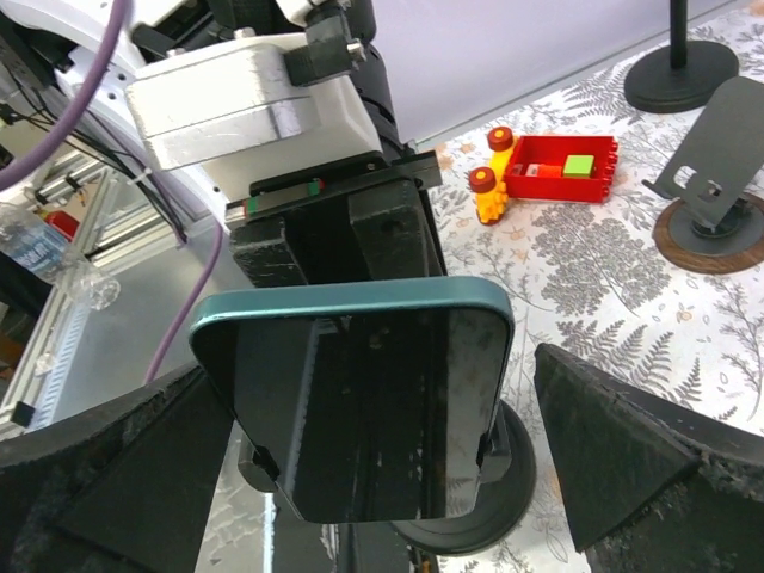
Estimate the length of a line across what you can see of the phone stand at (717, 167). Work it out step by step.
Physical span ≈ 14.8 cm
Edges: (702, 273), (730, 80)
Apparent span = √((730 - 702)² + (273 - 80)²) = 195 px
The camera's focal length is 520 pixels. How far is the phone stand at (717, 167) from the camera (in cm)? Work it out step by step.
Depth = focal length · physical span / apparent span = 520 · 14.8 / 195 = 39.5 cm
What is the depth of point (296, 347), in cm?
11.3
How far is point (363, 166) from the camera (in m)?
0.180
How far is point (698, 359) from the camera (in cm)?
38.4
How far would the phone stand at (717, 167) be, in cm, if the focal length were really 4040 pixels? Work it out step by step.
Depth = focal length · physical span / apparent span = 4040 · 14.8 / 195 = 306.6 cm
